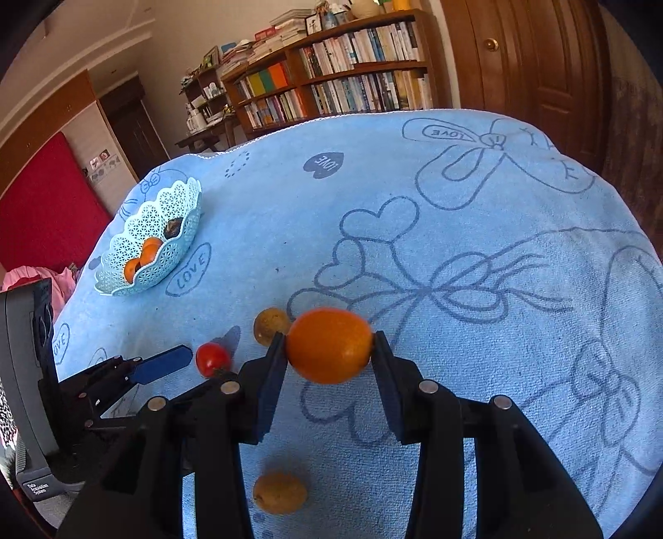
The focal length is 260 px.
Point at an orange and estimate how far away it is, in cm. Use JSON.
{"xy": [327, 343], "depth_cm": 10.5}
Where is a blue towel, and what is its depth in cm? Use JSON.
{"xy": [500, 266], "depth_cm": 16.3}
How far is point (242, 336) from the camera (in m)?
0.191
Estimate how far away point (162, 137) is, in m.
3.768
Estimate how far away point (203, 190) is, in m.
0.439
